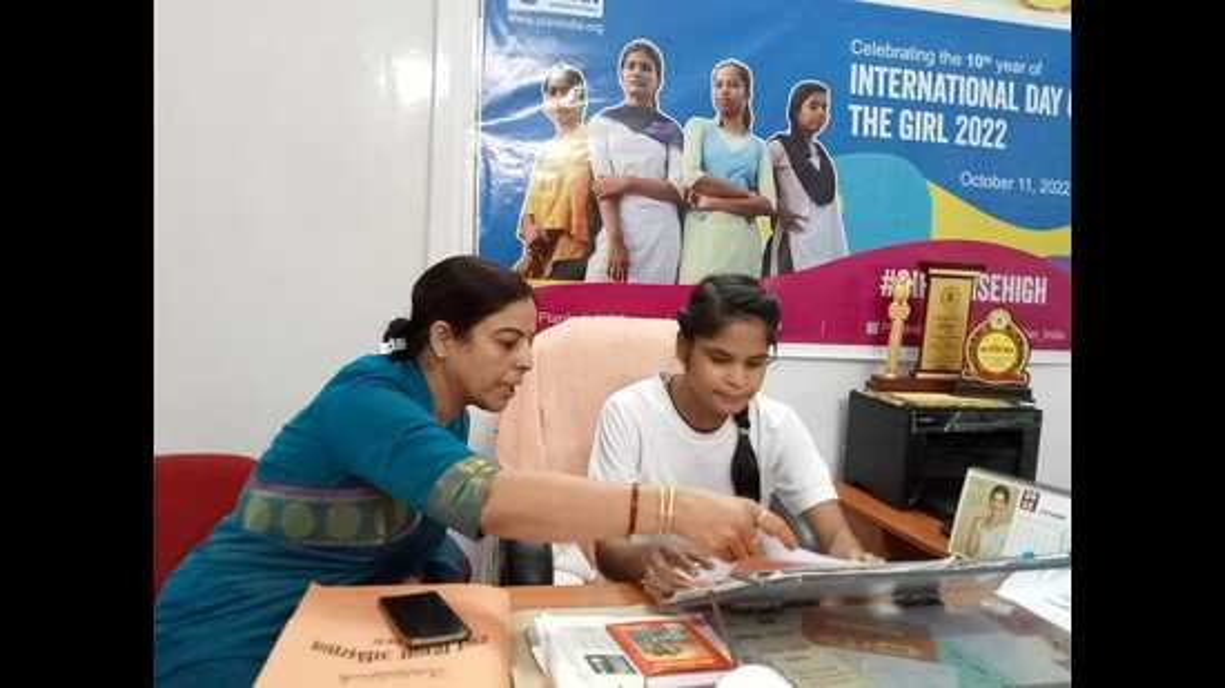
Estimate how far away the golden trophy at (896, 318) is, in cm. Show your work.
Opposite edges: (904, 270), (890, 379)
Real size across the line of sight: about 30.7 cm
Size in the image = sqrt((904 - 890)^2 + (379 - 270)^2) = 110 px
Focal length: about 870 px
Depth = focal length * real size / size in the image = 870 * 30.7 / 110 = 242.8 cm
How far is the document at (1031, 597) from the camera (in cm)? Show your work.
Opposite edges: (996, 594), (1071, 594)
Real size across the line of sight: about 9.6 cm
Size in the image = 1071 - 996 = 75 px
Depth = focal length * real size / size in the image = 870 * 9.6 / 75 = 111.4 cm
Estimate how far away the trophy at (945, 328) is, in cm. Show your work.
Opposite edges: (953, 264), (943, 378)
Real size across the line of sight: about 31.7 cm
Size in the image = sqrt((953 - 943)^2 + (378 - 264)^2) = 114 px
Depth = focal length * real size / size in the image = 870 * 31.7 / 114 = 241.9 cm
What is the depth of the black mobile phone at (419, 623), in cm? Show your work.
Opposite edges: (379, 600), (471, 635)
Real size across the line of sight: about 10.9 cm
Size in the image = sqrt((471 - 379)^2 + (635 - 600)^2) = 98 px
Depth = focal length * real size / size in the image = 870 * 10.9 / 98 = 96.8 cm
